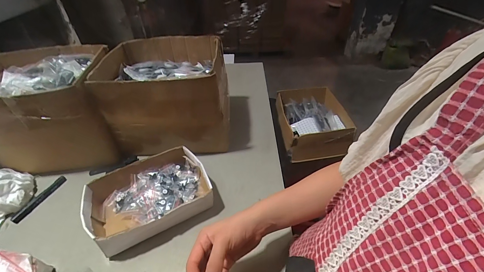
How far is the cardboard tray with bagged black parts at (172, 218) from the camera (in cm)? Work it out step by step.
Endpoints: (83, 228), (204, 168)
Actual size ~ 30.8 cm
Apparent size = sqrt((204 - 83)**2 + (228 - 168)**2) = 135 px
Focal length ~ 240 px
Depth = focal length * actual size / apparent size = 240 * 30.8 / 135 = 54.8 cm
